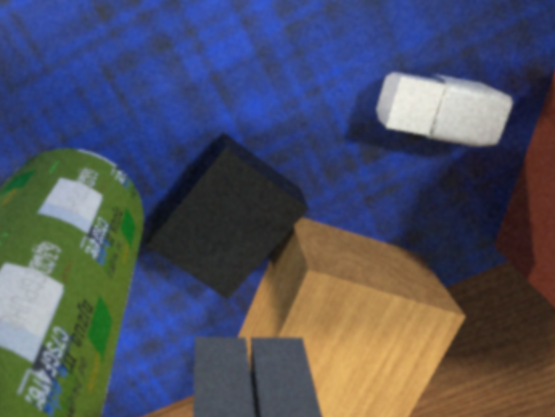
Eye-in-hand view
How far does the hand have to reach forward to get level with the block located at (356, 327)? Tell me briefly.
About 5 cm.
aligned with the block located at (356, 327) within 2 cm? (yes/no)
no
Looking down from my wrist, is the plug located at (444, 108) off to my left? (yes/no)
no
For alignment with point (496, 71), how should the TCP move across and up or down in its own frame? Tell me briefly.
9 cm to the right and 5 cm up, roughly.
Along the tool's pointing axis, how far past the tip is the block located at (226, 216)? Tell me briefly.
Approx. 8 cm.
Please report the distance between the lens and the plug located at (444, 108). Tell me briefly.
Depth: 19 cm.
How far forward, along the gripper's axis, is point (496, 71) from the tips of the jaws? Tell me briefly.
Around 10 cm forward.
